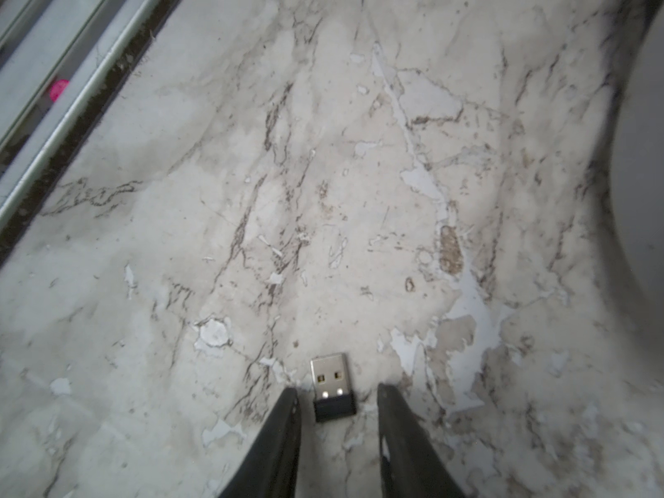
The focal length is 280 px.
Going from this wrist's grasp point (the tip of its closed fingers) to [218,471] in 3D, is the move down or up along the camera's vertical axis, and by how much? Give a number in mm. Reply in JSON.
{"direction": "down", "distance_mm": 21}

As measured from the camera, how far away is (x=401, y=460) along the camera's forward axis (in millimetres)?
74

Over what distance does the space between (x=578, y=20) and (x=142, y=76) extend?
19.3 centimetres

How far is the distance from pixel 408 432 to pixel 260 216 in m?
0.084

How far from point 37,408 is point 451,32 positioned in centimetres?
21.4

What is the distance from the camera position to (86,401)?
0.332ft

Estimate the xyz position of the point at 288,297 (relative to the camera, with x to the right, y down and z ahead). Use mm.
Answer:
(-16, 17, 105)

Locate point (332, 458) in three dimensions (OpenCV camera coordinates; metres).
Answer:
(0.000, 0.067, 0.096)

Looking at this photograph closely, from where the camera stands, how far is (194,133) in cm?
11.7

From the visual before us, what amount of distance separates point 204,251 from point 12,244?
0.257ft

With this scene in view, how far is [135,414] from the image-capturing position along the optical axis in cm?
10.0

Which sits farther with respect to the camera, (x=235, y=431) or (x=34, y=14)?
(x=34, y=14)

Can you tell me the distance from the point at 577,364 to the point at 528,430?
28 mm

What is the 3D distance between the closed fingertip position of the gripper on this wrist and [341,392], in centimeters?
0.5

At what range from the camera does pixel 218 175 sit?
0.114 meters

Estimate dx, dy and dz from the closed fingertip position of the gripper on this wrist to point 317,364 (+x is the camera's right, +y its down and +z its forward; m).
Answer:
(-0.006, -0.012, 0.002)

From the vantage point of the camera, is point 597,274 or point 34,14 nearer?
point 597,274

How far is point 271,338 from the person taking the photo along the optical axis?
0.103 meters

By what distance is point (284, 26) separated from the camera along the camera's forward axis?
0.407ft

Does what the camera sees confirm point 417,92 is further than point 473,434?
Yes

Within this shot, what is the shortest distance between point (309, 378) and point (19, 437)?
4.13 inches

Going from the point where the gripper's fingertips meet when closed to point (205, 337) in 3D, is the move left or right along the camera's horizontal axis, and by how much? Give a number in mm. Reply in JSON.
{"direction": "left", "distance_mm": 48}

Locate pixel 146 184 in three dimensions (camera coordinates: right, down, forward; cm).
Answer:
(-7.6, -2.5, 11.4)

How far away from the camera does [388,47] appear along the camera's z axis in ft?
0.397

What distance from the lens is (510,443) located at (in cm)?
9.6
